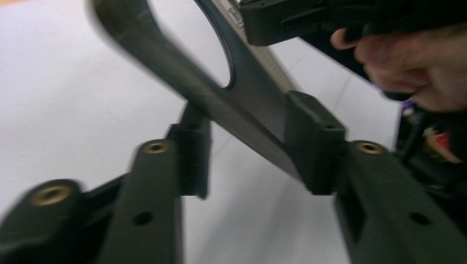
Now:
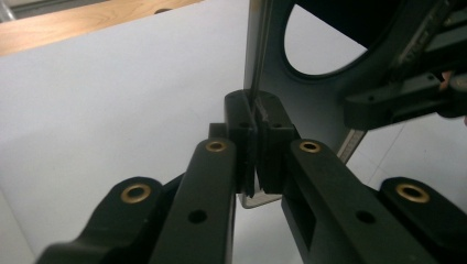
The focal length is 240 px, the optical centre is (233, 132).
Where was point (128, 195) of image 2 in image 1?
on the gripper
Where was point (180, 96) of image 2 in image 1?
[93, 97]
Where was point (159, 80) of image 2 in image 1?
[64, 79]
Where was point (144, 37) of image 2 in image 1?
[42, 25]
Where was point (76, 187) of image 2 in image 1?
out of view
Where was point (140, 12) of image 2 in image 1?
out of view
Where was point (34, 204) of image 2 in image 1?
out of view
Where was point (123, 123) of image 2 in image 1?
[14, 137]
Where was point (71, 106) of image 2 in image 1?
out of view
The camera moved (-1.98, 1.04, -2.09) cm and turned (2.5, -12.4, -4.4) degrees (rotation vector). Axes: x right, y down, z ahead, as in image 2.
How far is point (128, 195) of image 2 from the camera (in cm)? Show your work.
Same point in image 1: it moves with the camera, so can't triangulate
Depth by eye ~ 6.3 cm
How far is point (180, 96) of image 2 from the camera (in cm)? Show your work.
Same point in image 1: (93, 97)
Lens distortion: small
Without the rotation = (93, 97) rotated by (-2.5, 12.4, 4.4) degrees = (159, 103)
Parallax in x = 159 - 180 = -21 px
Pixels from centre = 159 - 233 = -74 px
Depth = (focal length * move right - pixels from centre * move ahead) / parallax = (240 * (-1.98) - (-74) * (-2.09)) / (-21) = (-475.2 - 154.66) / (-21) = -629.86 / (-21) = 30.0 cm
